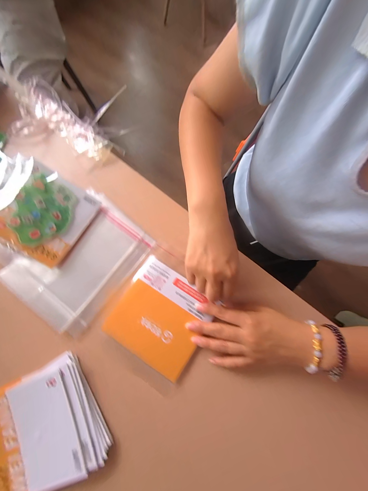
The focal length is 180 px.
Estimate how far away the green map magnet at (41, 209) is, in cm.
29.3
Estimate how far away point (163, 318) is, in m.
0.270
